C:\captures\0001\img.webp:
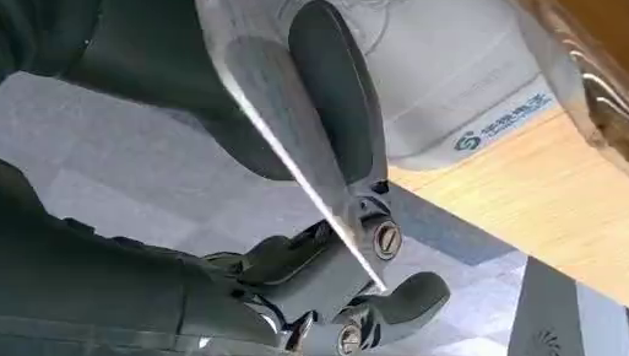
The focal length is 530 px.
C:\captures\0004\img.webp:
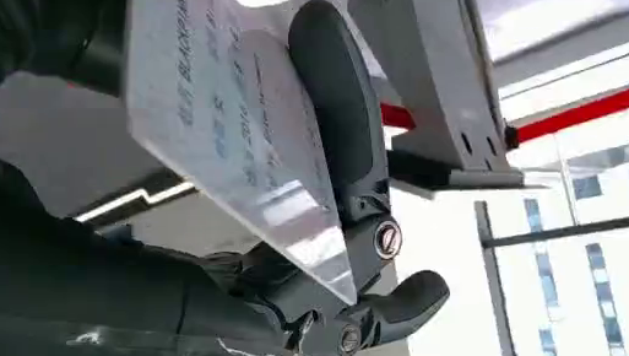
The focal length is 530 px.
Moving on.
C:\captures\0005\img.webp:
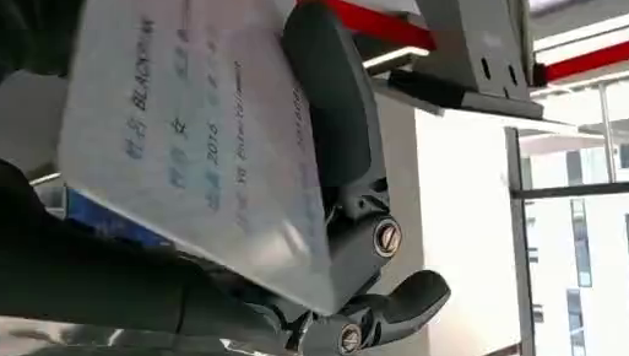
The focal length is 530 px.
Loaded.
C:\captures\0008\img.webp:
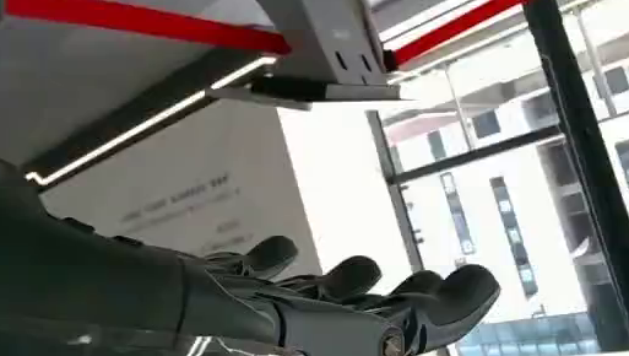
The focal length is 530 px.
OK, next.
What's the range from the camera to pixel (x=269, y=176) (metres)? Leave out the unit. 3.604
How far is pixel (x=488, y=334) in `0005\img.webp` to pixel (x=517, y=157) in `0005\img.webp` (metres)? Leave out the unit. 1.459
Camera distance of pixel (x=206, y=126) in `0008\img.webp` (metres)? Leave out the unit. 3.978
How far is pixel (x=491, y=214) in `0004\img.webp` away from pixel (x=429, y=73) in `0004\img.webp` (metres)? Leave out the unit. 3.414
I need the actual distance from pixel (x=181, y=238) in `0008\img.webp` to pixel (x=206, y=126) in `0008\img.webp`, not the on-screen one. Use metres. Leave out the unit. 0.881
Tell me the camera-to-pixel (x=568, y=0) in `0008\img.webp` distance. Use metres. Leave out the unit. 3.374
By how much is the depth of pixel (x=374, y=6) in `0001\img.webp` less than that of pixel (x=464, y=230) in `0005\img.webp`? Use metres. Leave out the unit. 3.492
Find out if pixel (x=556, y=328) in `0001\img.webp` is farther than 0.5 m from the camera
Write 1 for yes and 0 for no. 1
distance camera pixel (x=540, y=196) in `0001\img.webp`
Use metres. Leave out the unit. 0.246
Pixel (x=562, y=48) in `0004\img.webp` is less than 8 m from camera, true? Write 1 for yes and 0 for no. 1
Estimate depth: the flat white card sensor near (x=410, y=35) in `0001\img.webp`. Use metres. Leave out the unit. 0.144
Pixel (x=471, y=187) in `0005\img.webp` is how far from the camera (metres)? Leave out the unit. 3.780
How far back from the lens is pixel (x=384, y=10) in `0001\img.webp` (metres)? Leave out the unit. 0.138
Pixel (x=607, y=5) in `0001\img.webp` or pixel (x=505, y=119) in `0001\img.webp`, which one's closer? pixel (x=607, y=5) in `0001\img.webp`
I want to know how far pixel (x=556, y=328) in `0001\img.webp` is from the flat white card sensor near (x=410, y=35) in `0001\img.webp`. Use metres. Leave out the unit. 1.227
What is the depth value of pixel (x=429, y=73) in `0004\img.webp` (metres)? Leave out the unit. 1.166
